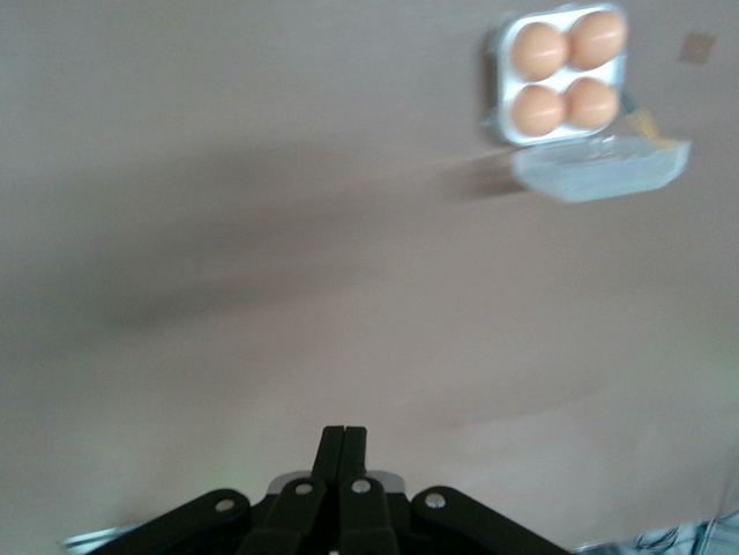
What is the Euclidean distance between the lid @ (601, 171) and point (513, 505)? Answer in centimeters. Roughly is fine.

54

Give me the range from the camera to point (632, 312). Answer in centimeters. Roughly is fine.

53

Camera-to-lid @ (601, 171) range? Answer in centimeters. Roughly is fine.

32

Report the depth value at point (207, 150). Answer in centimeters. Roughly is fine.

38

